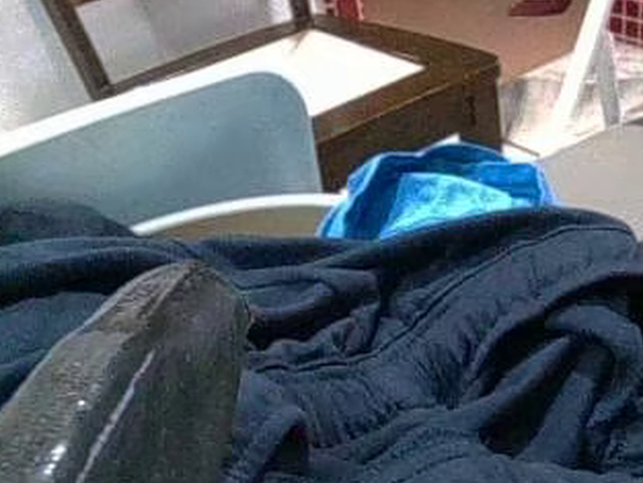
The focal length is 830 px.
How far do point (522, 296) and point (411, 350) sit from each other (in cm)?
5.7

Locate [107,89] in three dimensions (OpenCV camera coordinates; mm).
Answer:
(-267, -192, 1129)

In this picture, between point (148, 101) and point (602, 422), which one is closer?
point (602, 422)

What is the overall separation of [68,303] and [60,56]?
3.259 ft

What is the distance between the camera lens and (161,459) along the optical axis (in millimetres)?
78

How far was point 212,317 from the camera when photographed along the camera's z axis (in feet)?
0.305

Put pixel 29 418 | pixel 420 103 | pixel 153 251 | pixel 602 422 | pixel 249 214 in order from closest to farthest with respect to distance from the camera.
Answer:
pixel 29 418 < pixel 602 422 < pixel 153 251 < pixel 249 214 < pixel 420 103

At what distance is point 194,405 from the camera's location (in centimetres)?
8.7

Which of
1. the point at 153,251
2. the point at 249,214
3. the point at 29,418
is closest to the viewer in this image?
the point at 29,418

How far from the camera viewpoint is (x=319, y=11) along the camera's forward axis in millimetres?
1307

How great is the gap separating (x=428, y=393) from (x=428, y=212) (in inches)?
4.07

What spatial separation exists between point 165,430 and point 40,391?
0.012m

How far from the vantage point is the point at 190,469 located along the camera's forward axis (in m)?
0.086

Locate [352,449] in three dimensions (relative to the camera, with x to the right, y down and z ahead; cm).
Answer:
(1.1, 7.0, 27.9)

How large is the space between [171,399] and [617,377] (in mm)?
222

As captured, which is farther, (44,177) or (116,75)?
(116,75)

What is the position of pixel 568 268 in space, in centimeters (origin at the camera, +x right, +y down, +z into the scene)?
(9.0, 1.0, 29.8)

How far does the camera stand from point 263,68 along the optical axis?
0.540m

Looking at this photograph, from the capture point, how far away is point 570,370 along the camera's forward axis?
0.280 metres

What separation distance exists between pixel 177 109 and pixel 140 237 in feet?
0.285

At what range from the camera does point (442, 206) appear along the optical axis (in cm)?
39.3

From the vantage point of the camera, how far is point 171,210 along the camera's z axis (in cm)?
53.0

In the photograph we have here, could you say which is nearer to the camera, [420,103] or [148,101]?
[148,101]
